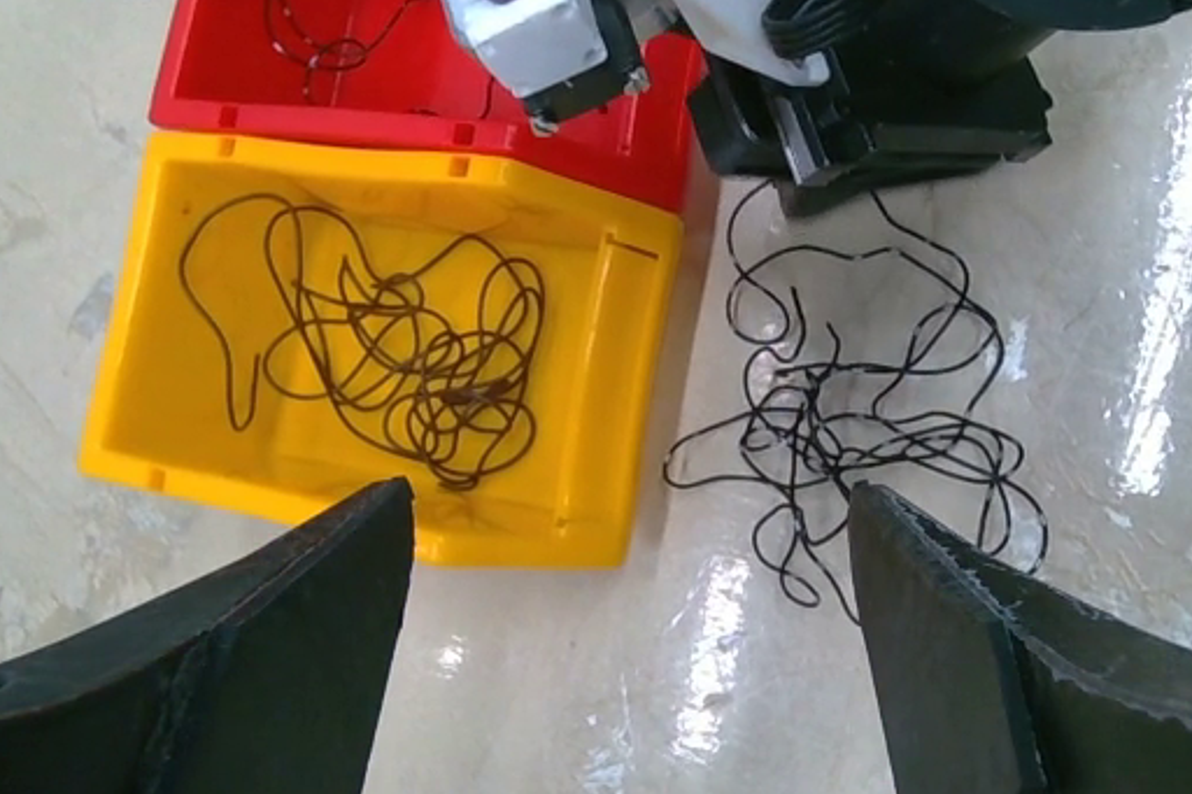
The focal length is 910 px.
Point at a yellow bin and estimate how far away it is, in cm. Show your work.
Pixel: (257, 224)
Opposite edges: (117, 296), (650, 396)
Size in pixels = √((650 − 117)² + (396 − 296)²) = 542 px
Real size ≈ 18.3 cm
Depth = focal length × real size ÷ size in pixels = 910 × 18.3 ÷ 542 = 30.7 cm
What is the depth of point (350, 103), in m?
0.376
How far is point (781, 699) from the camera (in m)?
0.306
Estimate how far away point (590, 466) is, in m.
0.292
